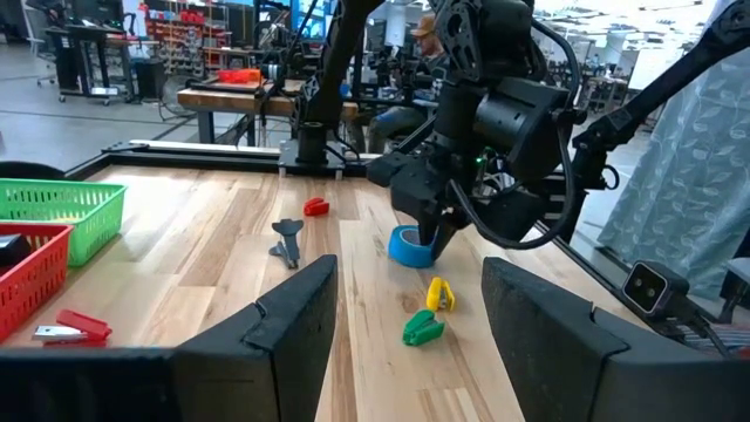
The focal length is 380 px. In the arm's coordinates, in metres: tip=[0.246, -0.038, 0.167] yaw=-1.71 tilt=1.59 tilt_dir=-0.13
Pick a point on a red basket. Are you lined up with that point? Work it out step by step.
Red basket: pixel (32, 280)
Where the gripper would land if lowered straight down: below the picture
Error right in the picture ≈ -0.291 m
Error up in the picture ≈ 0.181 m
Picture right, in the arm's axes = (cos(yaw), sin(yaw)) = (cos(-1.71), sin(-1.71)) = (-0.139, -0.990)
Picture up, in the arm's axes = (-sin(yaw), cos(yaw)) = (0.990, -0.139)
Move = error right · picture right + error up · picture up = -0.291 · (-0.139, -0.990) + 0.181 · (0.990, -0.139) = (0.220, 0.263) m
New position = tip + move = (0.246, -0.038) + (0.220, 0.263) = (0.466, 0.225) m
Length of the move = √(0.220² + 0.263²) = 0.343 m
Lined up (within 0.02 m)? 0.343 ≥ 0.02, so no
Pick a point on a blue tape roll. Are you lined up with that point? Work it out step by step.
Blue tape roll: pixel (413, 256)
Where the gripper would land if lowered straight down: below the picture
Error right in the picture ≈ 0.043 m
Error up in the picture ≈ 0.314 m
Picture right, in the arm's axes = (cos(yaw), sin(yaw)) = (cos(-1.71), sin(-1.71)) = (-0.139, -0.990)
Picture up, in the arm's axes = (-sin(yaw), cos(yaw)) = (0.990, -0.139)
Move = error right · picture right + error up · picture up = 0.043 · (-0.139, -0.990) + 0.314 · (0.990, -0.139) = (0.305, -0.086) m
New position = tip + move = (0.246, -0.038) + (0.305, -0.086) = (0.551, -0.124) m
Length of the move = √(0.305² + (-0.086)²) = 0.317 m
Lined up (within 0.02 m)? 0.317 ≥ 0.02, so no
